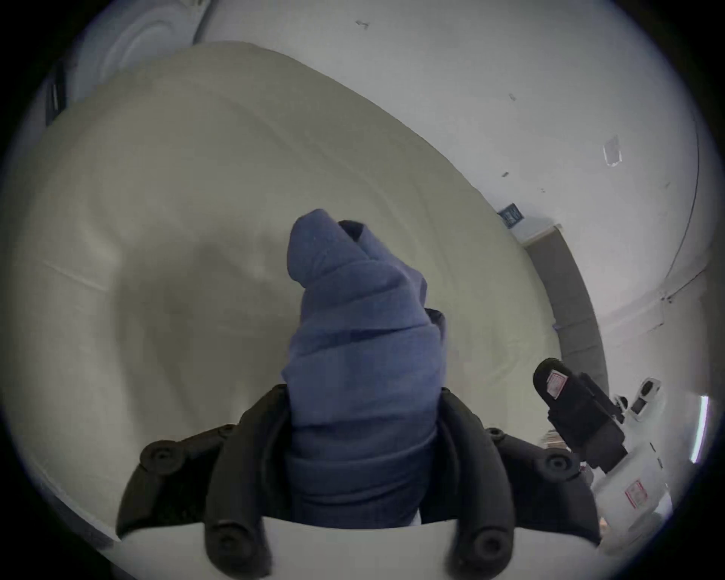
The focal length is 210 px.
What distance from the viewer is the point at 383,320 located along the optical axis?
7.6 cm

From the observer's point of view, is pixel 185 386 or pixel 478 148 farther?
pixel 478 148

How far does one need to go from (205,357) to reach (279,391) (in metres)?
0.08

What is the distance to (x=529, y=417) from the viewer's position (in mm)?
360

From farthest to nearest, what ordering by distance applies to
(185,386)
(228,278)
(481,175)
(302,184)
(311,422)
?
(481,175)
(302,184)
(228,278)
(185,386)
(311,422)

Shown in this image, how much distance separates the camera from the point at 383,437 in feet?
0.21

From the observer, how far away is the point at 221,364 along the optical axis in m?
0.13

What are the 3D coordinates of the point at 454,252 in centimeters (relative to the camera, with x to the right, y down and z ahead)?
(17.1, -7.2, 37.5)

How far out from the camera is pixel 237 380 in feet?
0.42

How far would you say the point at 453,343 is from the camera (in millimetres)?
271

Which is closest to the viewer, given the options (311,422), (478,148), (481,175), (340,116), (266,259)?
(311,422)

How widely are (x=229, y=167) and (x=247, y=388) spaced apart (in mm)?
224

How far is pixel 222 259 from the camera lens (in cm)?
15.2

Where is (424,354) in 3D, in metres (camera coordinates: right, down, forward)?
(0.024, 0.025, 0.078)

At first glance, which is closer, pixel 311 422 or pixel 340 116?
pixel 311 422

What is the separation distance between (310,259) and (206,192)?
0.17 m

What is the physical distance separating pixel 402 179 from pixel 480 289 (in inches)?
10.50

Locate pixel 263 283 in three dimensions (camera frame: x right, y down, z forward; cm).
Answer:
(-8.3, -0.6, 16.6)

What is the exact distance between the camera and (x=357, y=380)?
0.07m

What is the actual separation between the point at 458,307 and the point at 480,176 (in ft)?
3.09

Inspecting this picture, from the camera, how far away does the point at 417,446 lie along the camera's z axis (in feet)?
0.20

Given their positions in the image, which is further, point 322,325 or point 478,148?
point 478,148
